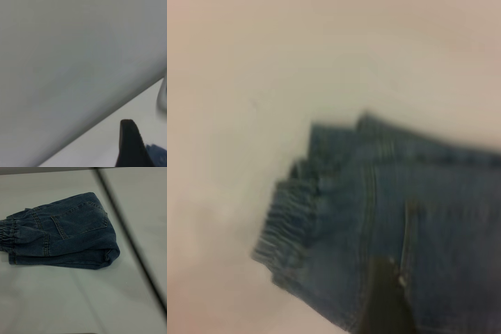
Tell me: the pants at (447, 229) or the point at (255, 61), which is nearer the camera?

pants at (447, 229)

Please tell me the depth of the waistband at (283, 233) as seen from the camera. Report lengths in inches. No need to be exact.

18

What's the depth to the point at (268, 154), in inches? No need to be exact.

19

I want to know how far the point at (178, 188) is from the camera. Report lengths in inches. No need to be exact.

19

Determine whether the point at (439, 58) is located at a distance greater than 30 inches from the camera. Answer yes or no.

no

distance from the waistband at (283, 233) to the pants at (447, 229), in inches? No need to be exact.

7

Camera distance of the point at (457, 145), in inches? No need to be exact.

18

